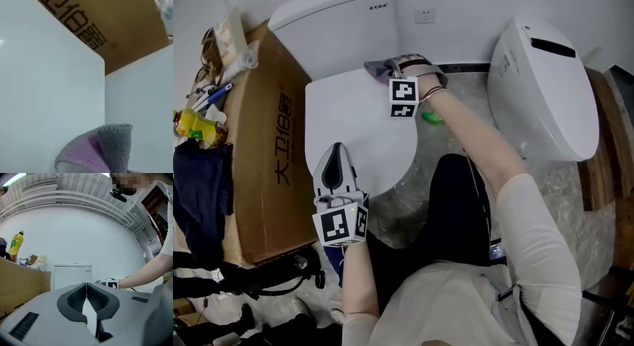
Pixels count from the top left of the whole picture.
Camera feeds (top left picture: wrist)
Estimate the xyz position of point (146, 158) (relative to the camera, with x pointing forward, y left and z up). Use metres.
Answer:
(0.154, -0.092, -0.114)

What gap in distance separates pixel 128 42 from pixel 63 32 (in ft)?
0.754

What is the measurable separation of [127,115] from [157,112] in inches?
2.53

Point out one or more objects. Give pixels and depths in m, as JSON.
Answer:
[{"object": "cloth", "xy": [102, 164], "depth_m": 0.084}]

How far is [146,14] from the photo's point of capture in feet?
1.069

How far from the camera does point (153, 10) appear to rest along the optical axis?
1.017 ft

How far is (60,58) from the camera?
23.6 centimetres

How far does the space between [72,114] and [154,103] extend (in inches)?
5.96

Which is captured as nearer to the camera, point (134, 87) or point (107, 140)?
point (107, 140)

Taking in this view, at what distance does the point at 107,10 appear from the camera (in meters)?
0.346

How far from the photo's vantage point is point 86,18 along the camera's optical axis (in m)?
0.370

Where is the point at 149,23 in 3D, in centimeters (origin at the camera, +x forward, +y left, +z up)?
(34.2, -18.5, 20.8)

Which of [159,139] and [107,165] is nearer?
[107,165]

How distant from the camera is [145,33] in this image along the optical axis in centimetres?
36.8

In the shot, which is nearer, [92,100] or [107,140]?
[107,140]

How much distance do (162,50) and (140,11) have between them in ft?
0.477

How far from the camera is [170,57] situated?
244mm

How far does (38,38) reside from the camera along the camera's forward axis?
0.222m
